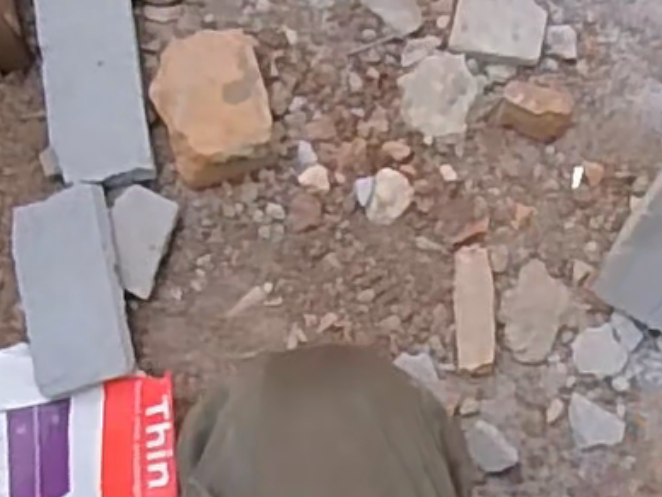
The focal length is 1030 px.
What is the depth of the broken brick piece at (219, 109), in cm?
79.3
